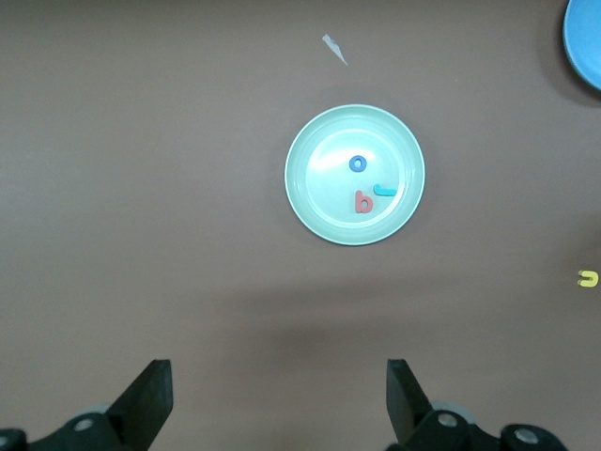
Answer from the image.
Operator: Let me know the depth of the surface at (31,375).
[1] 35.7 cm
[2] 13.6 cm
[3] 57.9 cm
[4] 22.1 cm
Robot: 3
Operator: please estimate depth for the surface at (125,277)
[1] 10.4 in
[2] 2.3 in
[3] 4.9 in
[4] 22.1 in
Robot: 4
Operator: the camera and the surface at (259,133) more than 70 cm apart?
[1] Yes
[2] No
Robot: 2
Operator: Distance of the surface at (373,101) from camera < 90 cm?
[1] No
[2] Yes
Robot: 2
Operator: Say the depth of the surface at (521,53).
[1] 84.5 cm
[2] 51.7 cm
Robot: 2
